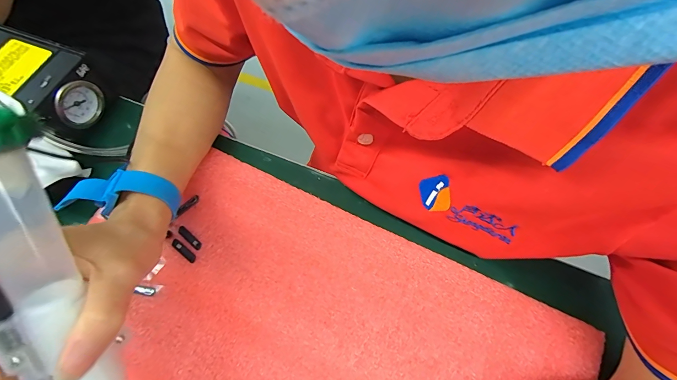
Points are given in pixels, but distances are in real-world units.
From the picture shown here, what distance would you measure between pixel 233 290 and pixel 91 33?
0.655 m

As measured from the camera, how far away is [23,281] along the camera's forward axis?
154 mm

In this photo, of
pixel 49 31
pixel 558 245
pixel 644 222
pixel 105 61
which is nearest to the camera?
pixel 644 222

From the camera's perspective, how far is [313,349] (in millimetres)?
240

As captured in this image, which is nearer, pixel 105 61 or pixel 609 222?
pixel 609 222

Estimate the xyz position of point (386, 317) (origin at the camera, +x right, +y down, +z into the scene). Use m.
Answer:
(0.036, 0.097, 0.248)

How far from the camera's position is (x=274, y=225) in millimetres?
281

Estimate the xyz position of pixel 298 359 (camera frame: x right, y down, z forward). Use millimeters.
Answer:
(-29, 124, 238)

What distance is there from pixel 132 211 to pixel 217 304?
0.313 feet

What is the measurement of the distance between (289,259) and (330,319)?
0.057m

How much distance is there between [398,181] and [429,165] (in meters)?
0.032

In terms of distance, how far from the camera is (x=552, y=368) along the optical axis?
0.234 meters

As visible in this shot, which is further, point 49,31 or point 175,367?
point 49,31

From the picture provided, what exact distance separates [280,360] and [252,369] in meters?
0.021

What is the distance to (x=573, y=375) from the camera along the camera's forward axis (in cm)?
23.3

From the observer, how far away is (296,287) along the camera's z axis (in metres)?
0.259

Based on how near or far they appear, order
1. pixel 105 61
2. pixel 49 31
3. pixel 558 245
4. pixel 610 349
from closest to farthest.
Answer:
pixel 558 245, pixel 610 349, pixel 49 31, pixel 105 61

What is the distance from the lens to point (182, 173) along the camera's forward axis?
265 mm

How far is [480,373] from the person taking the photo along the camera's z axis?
233mm

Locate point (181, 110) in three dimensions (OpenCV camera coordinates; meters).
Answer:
(-0.136, -0.068, 0.280)

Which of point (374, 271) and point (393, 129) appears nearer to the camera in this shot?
point (393, 129)

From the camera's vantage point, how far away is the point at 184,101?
0.938ft

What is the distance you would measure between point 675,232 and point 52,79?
449 millimetres
